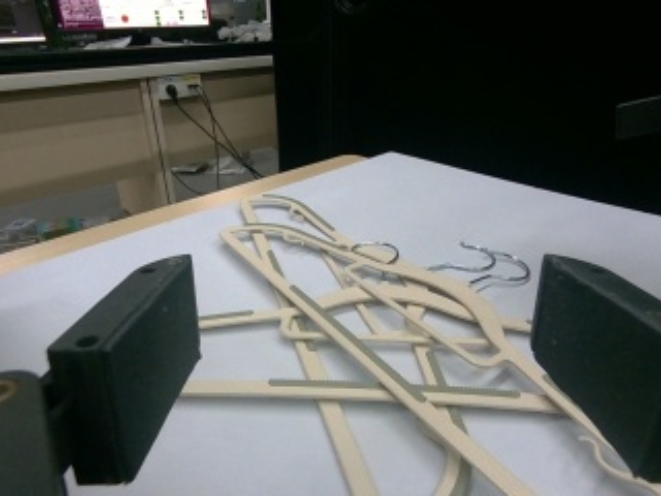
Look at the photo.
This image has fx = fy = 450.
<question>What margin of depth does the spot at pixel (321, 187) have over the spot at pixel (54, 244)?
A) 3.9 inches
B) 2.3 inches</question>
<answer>A)</answer>
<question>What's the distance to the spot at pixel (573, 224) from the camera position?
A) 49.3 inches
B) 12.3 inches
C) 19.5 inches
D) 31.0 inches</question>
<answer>C)</answer>
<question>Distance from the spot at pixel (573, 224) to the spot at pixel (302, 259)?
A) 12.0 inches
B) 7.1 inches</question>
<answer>A)</answer>
